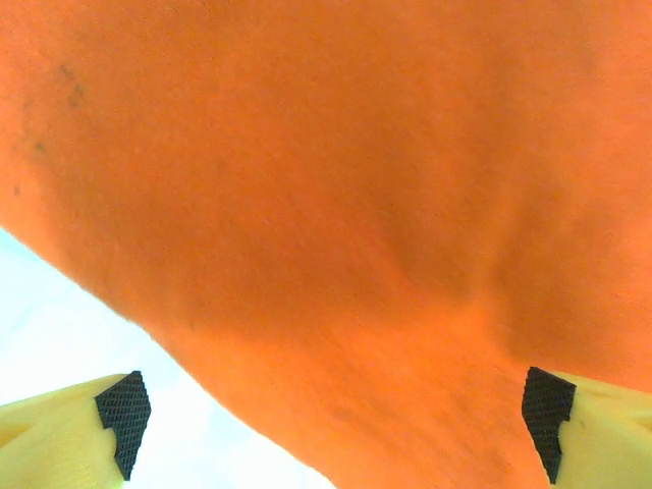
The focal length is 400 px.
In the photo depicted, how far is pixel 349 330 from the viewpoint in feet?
0.385

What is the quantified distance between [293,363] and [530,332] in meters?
0.068

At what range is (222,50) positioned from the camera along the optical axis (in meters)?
0.106

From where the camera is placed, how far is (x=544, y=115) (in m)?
0.103

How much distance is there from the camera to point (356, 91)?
4.15 inches

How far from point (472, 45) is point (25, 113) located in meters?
0.121

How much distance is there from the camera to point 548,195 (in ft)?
0.350

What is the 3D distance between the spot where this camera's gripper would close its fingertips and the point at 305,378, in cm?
2.6

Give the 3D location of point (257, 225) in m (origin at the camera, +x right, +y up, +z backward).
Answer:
(-0.020, 0.005, -0.114)

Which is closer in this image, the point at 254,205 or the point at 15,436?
the point at 15,436

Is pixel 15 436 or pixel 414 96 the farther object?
pixel 414 96

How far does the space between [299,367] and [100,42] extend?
10.5 cm

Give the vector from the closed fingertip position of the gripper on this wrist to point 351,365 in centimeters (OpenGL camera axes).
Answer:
(0.6, -0.1, -2.5)

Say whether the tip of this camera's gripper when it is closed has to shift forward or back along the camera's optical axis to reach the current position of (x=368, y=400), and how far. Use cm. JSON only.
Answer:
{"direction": "forward", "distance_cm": 2.6}

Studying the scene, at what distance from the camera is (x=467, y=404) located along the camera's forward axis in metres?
0.120

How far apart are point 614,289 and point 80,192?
0.493 ft

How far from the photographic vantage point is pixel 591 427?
0.232 ft

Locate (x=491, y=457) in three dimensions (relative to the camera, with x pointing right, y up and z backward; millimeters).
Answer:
(51, -66, -122)

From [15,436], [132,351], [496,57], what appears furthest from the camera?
[132,351]

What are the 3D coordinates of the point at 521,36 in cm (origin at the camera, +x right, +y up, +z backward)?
(4.9, 5.2, -9.9)

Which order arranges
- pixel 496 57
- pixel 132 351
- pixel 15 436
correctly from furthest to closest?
pixel 132 351, pixel 496 57, pixel 15 436

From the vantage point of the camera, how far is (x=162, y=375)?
0.402 feet

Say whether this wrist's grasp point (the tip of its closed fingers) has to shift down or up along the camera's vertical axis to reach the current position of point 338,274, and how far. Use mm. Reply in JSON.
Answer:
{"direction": "up", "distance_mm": 26}

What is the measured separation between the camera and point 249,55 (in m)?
0.106

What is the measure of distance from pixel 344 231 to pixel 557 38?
0.073 m

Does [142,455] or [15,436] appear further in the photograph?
[142,455]

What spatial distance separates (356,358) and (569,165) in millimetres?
79
